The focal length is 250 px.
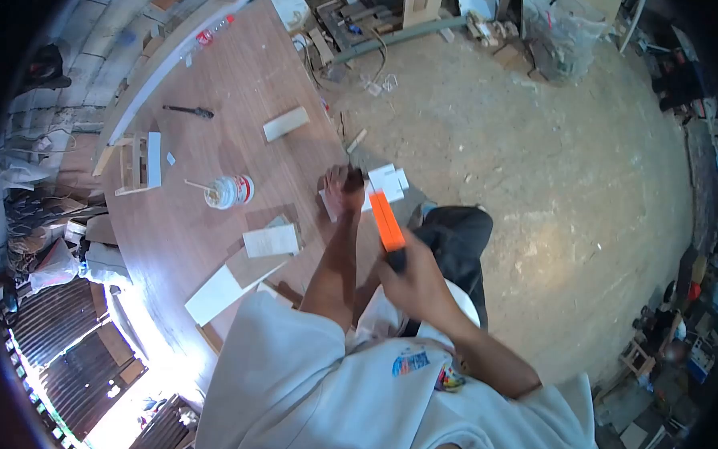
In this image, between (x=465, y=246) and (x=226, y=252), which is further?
(x=226, y=252)

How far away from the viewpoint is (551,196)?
1.199 meters

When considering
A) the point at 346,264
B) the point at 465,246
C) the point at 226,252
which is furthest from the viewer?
the point at 226,252

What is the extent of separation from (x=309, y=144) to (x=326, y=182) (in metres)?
0.113

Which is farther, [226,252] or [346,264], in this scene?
[226,252]

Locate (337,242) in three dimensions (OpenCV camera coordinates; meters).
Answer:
(-0.038, 0.031, 0.441)

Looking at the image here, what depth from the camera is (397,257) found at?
27.7 cm

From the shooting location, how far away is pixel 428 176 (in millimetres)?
1318

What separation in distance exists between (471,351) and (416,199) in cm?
113.1

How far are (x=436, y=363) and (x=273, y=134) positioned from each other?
60.1cm

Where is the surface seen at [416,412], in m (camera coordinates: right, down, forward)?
(0.052, 0.170, 0.171)

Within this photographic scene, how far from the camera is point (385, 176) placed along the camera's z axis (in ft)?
1.821

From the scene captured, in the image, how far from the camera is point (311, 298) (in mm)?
316

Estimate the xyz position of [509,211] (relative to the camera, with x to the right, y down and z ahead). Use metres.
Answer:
(0.884, -0.085, 1.259)

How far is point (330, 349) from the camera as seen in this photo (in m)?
0.227

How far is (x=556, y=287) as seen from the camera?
1.299 meters

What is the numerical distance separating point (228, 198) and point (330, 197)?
0.807ft

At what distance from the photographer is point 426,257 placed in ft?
0.856

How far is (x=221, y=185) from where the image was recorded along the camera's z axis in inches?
19.93

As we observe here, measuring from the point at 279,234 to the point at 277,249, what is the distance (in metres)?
0.038

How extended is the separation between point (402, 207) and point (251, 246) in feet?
2.983

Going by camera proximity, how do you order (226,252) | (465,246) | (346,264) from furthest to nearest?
(226,252)
(465,246)
(346,264)
